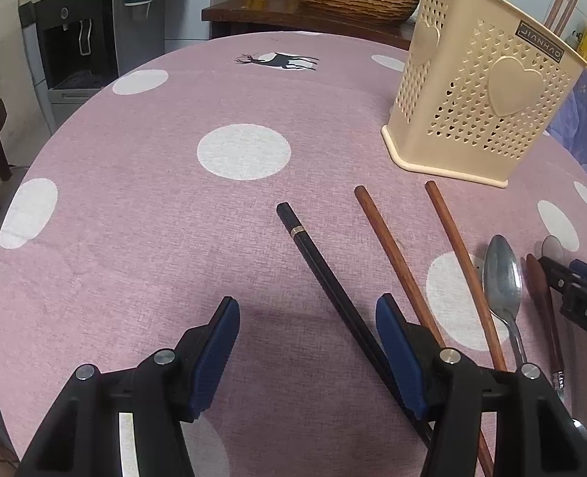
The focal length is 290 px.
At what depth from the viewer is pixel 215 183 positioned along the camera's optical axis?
184 mm

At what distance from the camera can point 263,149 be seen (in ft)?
0.686

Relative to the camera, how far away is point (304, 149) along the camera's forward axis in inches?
8.46

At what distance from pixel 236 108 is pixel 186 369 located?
0.230m

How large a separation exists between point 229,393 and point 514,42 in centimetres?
25.8

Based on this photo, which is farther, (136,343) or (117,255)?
(117,255)

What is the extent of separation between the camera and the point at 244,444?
9.9cm

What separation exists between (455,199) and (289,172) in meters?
0.132

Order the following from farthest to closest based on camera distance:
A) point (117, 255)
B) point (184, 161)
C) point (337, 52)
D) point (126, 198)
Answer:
point (337, 52), point (184, 161), point (126, 198), point (117, 255)

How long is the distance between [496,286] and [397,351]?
0.104 metres

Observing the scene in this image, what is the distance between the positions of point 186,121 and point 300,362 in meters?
0.208

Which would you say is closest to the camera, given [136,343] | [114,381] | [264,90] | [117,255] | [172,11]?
[114,381]

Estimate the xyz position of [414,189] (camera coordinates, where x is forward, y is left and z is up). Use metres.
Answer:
(0.203, -0.090, 0.036)

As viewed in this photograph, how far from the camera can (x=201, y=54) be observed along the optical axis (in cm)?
32.6

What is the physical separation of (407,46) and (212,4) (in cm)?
56.2

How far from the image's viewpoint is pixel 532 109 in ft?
0.501

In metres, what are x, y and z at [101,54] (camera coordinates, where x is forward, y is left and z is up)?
(0.502, 0.496, 0.456)

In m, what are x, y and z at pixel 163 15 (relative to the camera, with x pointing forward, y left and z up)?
(0.625, 0.411, 0.672)

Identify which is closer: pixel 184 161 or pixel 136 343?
pixel 136 343

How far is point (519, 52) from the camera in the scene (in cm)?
11.7

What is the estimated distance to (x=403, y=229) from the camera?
0.178 meters

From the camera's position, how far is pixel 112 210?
0.528 feet

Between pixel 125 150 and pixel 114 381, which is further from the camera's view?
pixel 125 150
